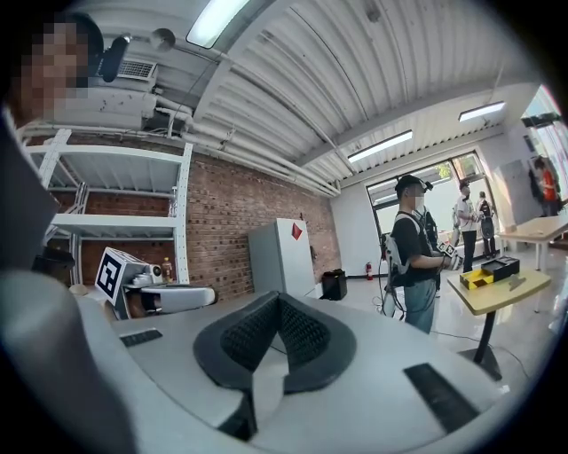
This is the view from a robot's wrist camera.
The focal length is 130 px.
<question>Give me the range from the camera to point (222, 274). (in feet) Format: JSON</question>
<answer>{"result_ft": 4.5}</answer>
<question>How much is the distance from point (379, 174) to point (293, 119) (feet)? Format: JSON</question>
<answer>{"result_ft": 9.1}</answer>
<question>What's the distance to point (379, 174) from the camera position (feet)? Format: JSON</question>
<answer>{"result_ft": 9.6}</answer>
<question>Work out which of point (327, 199) and point (247, 228) is closer to the camera. Format: JSON</question>
<answer>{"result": "point (247, 228)"}</answer>
